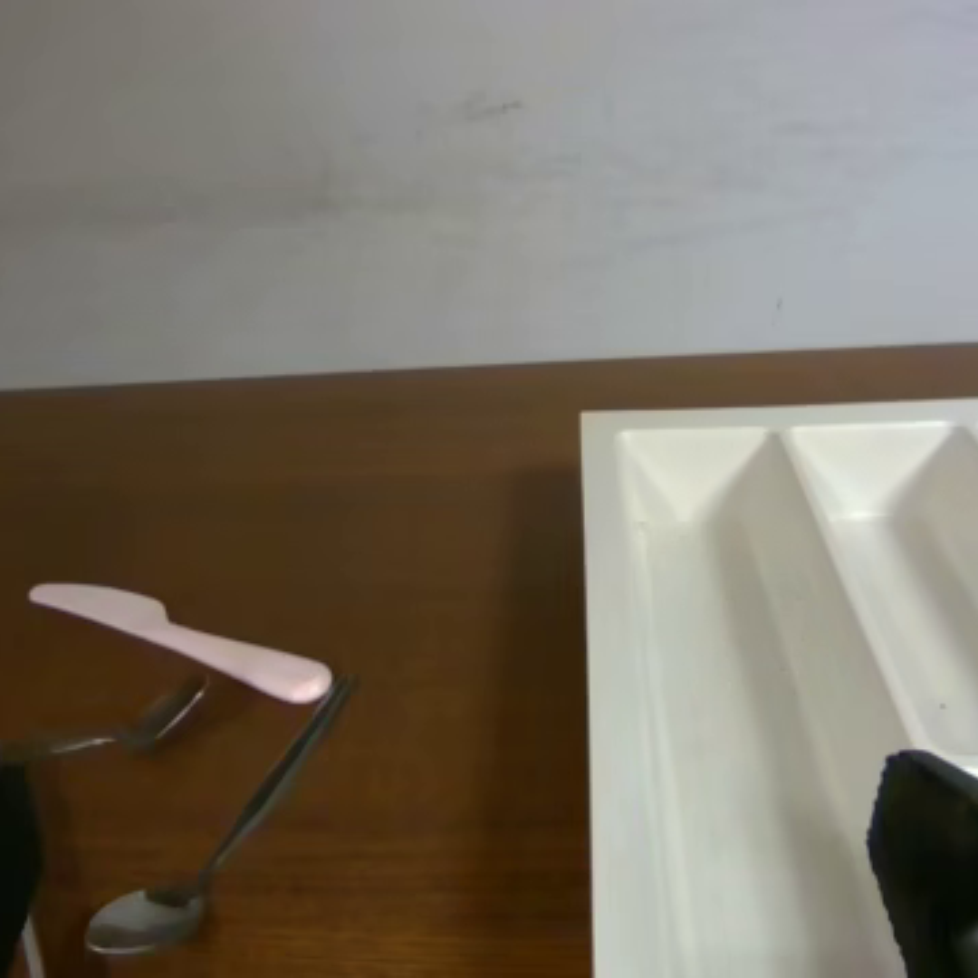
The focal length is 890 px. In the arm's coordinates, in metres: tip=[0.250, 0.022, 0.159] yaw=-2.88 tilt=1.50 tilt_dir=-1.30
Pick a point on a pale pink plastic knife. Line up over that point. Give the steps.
Pale pink plastic knife: pixel (281, 675)
Spot straight below the gripper: below the image
Gap right in the image ≈ -0.088 m
Gap up in the image ≈ 0.208 m
Image right, in the arm's axes = (cos(yaw), sin(yaw)) = (cos(-2.88), sin(-2.88)) = (-0.966, -0.259)
Image up, in the arm's axes = (-sin(yaw), cos(yaw)) = (0.259, -0.966)
Move = gap right × image right + gap up × image up = -0.088 × (-0.966, -0.259) + 0.208 × (0.259, -0.966) = (0.139, -0.178) m
Goal = tip + move = (0.250, 0.022) + (0.139, -0.178) = (0.389, -0.156) m
Distance to move = √(0.139² + (-0.178)²) = 0.226 m
Lined up before the move (within 0.02 m)? 0.226 ≥ 0.02, so no
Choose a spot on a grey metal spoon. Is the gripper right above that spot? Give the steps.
Grey metal spoon: pixel (148, 919)
Spot straight below the gripper: below the image
Gap right in the image ≈ -0.109 m
Gap up in the image ≈ 0.099 m
Image right, in the arm's axes = (cos(yaw), sin(yaw)) = (cos(-2.88), sin(-2.88)) = (-0.966, -0.259)
Image up, in the arm's axes = (-sin(yaw), cos(yaw)) = (0.259, -0.966)
Move = gap right × image right + gap up × image up = -0.109 × (-0.966, -0.259) + 0.099 × (0.259, -0.966) = (0.131, -0.067) m
Goal = tip + move = (0.250, 0.022) + (0.131, -0.067) = (0.381, -0.045) m
Distance to move = √(0.131² + (-0.067)²) = 0.147 m
Lined up (within 0.02 m)? 0.147 ≥ 0.02, so no
